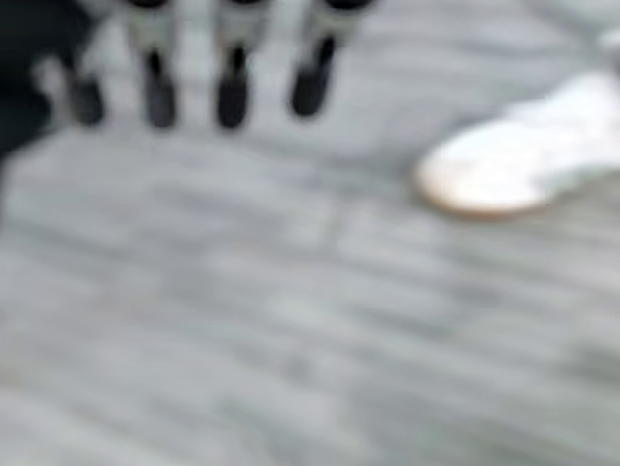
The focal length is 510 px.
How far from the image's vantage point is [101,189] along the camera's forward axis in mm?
840

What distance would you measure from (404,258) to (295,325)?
0.577 ft

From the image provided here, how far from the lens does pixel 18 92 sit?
0.070 metres

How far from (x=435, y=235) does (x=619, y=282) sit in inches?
8.19

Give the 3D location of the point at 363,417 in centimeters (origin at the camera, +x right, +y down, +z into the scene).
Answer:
(6.2, 22.9, 68.4)

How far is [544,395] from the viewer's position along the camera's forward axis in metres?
0.676

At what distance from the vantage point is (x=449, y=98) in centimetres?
80.7

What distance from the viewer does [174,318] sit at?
0.757 m

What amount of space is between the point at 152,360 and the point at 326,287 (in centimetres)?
27.6

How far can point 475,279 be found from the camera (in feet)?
2.389

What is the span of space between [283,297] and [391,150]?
271mm

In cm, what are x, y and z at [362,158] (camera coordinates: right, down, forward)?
(7.6, -11.3, 80.6)

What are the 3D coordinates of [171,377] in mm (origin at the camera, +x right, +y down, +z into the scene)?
(-198, 208, 728)

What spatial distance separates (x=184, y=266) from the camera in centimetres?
78.5

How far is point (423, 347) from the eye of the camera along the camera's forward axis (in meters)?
0.709

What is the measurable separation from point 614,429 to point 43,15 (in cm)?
73.8

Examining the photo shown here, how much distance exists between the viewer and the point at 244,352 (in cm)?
73.1

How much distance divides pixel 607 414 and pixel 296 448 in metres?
0.351
